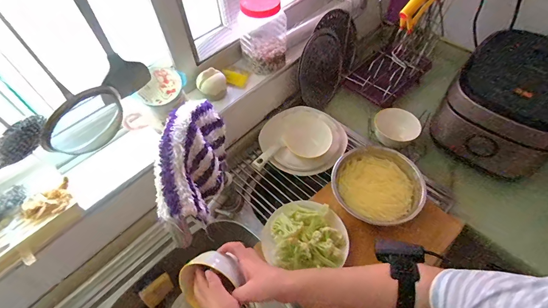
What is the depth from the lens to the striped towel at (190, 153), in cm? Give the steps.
Edge pixels: (202, 99), (202, 222)
Physical span across the view ≈ 17.5 cm
Apparent span = 222 - 99 = 123 px
Focal length ≈ 300 px
Depth = focal length · physical span / apparent span = 300 · 17.5 / 123 = 42.7 cm
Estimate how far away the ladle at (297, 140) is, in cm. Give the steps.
Edge pixels: (253, 161), (330, 146)
Physical span across the view ≈ 19.4 cm
Apparent span = √((330 - 253)² + (161 - 146)²) = 78 px
Depth = focal length · physical span / apparent span = 300 · 19.4 / 78 = 74.6 cm
